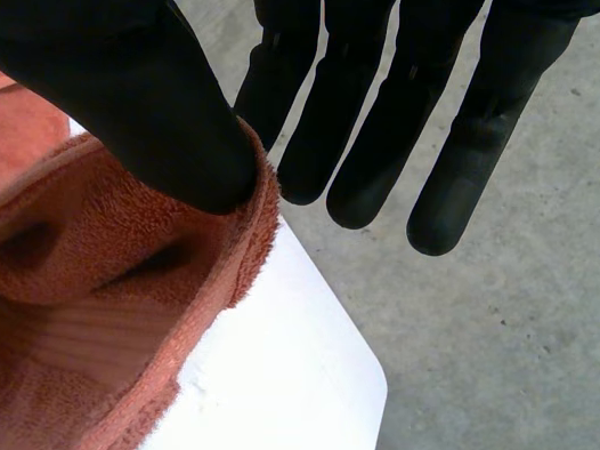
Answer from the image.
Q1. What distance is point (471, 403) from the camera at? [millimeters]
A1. Around 731 millimeters.

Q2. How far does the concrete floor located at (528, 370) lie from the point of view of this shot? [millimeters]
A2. The concrete floor located at (528, 370) sits about 690 millimeters away.

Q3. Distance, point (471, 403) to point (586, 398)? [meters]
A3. About 0.167 meters.

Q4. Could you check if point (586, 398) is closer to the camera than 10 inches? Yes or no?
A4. No

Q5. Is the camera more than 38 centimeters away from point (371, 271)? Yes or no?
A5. Yes

